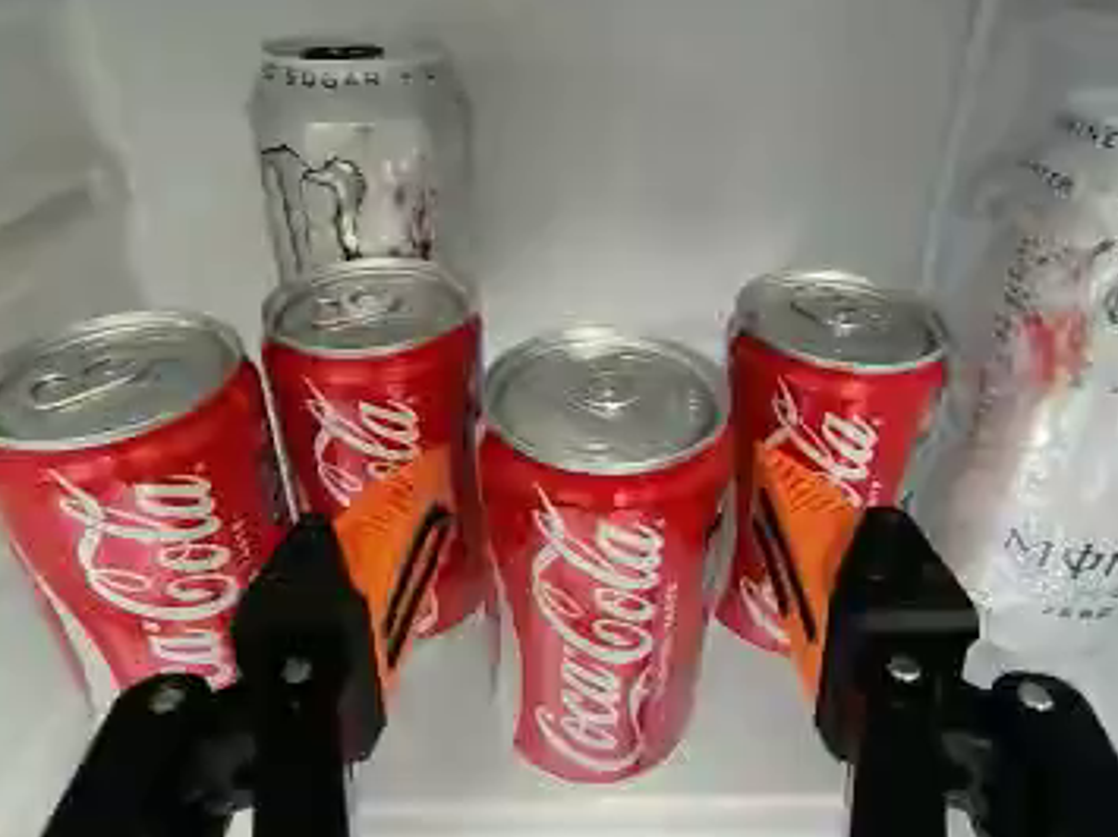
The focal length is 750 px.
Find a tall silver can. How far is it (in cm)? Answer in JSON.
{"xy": [357, 121], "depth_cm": 21.1}
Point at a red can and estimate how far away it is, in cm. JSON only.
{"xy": [118, 429], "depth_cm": 14.7}
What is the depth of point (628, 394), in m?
0.163
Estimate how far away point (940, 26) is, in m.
0.309
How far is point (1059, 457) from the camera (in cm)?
19.0
